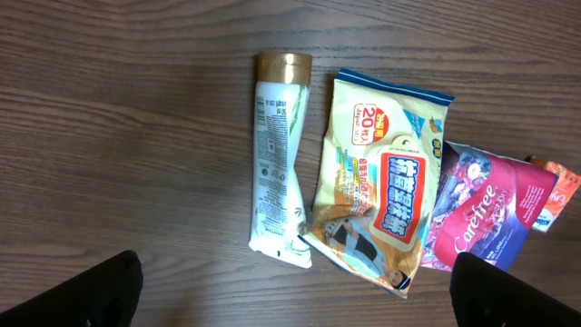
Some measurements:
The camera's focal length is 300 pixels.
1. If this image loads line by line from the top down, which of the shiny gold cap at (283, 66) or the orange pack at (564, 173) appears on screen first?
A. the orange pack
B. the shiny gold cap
B
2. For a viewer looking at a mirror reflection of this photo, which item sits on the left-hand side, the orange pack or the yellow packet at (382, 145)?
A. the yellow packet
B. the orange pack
B
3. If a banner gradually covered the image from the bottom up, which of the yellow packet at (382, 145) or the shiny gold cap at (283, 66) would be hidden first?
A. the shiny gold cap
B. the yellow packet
B
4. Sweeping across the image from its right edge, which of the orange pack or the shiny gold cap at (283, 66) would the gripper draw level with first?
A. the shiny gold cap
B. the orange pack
B
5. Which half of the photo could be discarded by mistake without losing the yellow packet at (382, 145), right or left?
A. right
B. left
B
